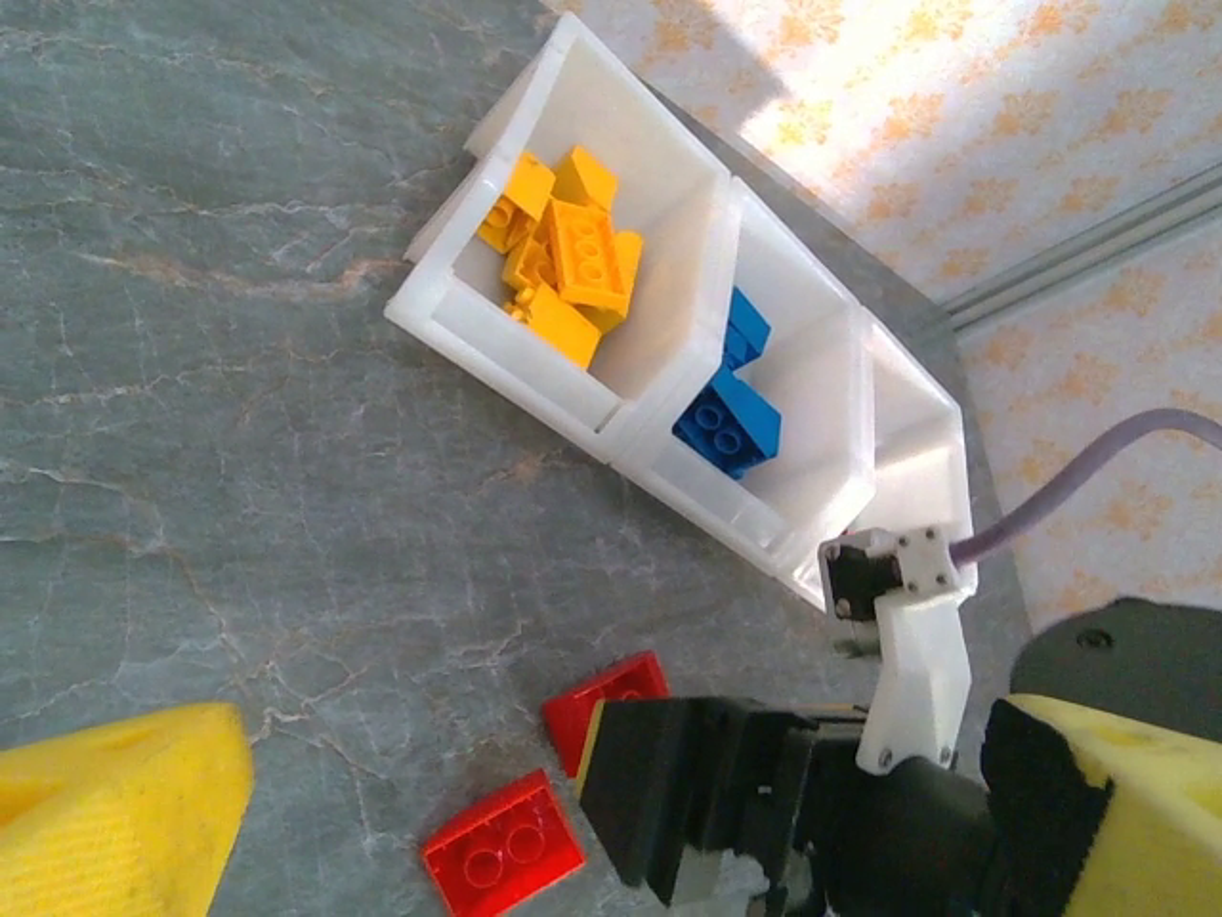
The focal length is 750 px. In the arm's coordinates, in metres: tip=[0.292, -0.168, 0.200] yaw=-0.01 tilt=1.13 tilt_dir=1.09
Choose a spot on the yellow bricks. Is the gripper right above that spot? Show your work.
Yellow bricks: pixel (564, 258)
Where the gripper would land: (179, 804)
Offset right in the image ≈ 0.101 m
Offset up in the image ≈ 0.239 m
Image right, in the arm's axes = (cos(yaw), sin(yaw)) = (cos(-0.01), sin(-0.01)) = (1.000, -0.010)
Image up, in the arm's axes = (-sin(yaw), cos(yaw)) = (0.010, 1.000)
Move = offset right × image right + offset up × image up = 0.101 × (1.000, -0.010) + 0.239 × (0.010, 1.000) = (0.103, 0.238) m
New position = tip + move = (0.292, -0.168) + (0.103, 0.238) = (0.395, 0.070) m
Distance to move = √(0.103² + 0.238²) = 0.259 m
Lined up (within 0.02 m)? 0.259 ≥ 0.02, so no
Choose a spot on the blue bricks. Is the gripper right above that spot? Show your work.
Blue bricks: pixel (730, 421)
Where the gripper would land: (179, 804)
Offset right in the image ≈ 0.195 m
Offset up in the image ≈ 0.179 m
Image right, in the arm's axes = (cos(yaw), sin(yaw)) = (cos(-0.01), sin(-0.01)) = (1.000, -0.010)
Image up, in the arm's axes = (-sin(yaw), cos(yaw)) = (0.010, 1.000)
Move = offset right × image right + offset up × image up = 0.195 × (1.000, -0.010) + 0.179 × (0.010, 1.000) = (0.197, 0.177) m
New position = tip + move = (0.292, -0.168) + (0.197, 0.177) = (0.489, 0.009) m
Distance to move = √(0.197² + 0.177²) = 0.265 m
Lined up (within 0.02 m)? 0.265 ≥ 0.02, so no
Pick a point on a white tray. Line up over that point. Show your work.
White tray: pixel (497, 354)
Where the gripper would land: (179, 804)
Offset right in the image ≈ 0.071 m
Offset up in the image ≈ 0.172 m
Image right, in the arm's axes = (cos(yaw), sin(yaw)) = (cos(-0.01), sin(-0.01)) = (1.000, -0.010)
Image up, in the arm's axes = (-sin(yaw), cos(yaw)) = (0.010, 1.000)
Move = offset right × image right + offset up × image up = 0.071 × (1.000, -0.010) + 0.172 × (0.010, 1.000) = (0.073, 0.171) m
New position = tip + move = (0.292, -0.168) + (0.073, 0.171) = (0.365, 0.003) m
Distance to move = √(0.073² + 0.171²) = 0.186 m
Lined up before moving (within 0.02 m)? 0.186 ≥ 0.02, so no
